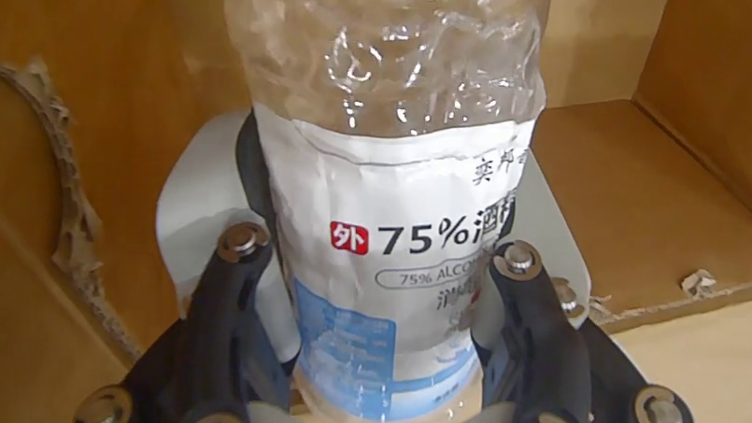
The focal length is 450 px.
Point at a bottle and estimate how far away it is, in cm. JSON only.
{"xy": [389, 45], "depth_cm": 7.5}
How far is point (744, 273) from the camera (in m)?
0.186
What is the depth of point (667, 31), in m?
0.266
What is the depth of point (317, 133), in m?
0.080
